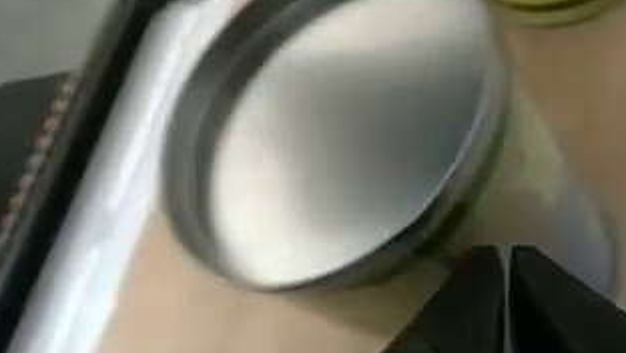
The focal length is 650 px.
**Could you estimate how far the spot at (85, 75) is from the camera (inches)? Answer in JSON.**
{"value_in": 17}

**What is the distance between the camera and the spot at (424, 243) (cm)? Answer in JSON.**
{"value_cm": 10}

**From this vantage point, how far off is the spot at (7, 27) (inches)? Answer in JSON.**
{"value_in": 107}

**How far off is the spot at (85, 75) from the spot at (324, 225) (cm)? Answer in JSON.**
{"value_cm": 36}

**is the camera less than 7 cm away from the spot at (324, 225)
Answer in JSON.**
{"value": false}

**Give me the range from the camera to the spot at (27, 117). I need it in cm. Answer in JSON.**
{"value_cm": 229}

